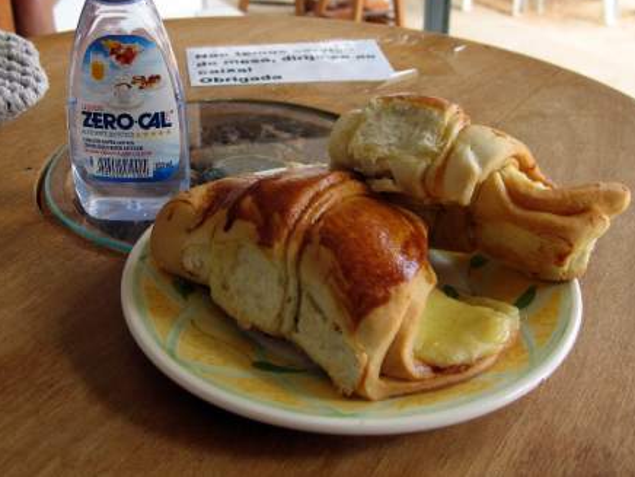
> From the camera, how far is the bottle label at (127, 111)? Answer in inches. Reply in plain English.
Measured from the camera, the bottle label at (127, 111) is 21.9 in away.
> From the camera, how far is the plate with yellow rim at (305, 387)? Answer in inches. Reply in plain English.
Measured from the camera, the plate with yellow rim at (305, 387) is 18.1 in away.
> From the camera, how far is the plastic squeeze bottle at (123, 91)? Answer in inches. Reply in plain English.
Measured from the camera, the plastic squeeze bottle at (123, 91) is 21.8 in away.
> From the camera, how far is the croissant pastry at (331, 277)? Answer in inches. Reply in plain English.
Measured from the camera, the croissant pastry at (331, 277) is 17.9 in away.
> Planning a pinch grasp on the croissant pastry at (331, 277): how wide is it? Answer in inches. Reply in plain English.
The breadth of the croissant pastry at (331, 277) is about 2.5 in.
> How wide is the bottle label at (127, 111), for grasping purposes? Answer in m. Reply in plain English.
Measured across, the bottle label at (127, 111) comes to 0.045 m.
